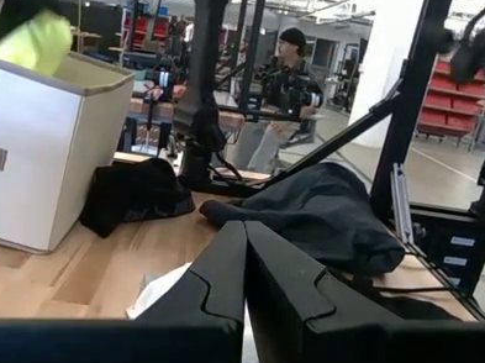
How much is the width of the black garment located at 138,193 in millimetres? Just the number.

94

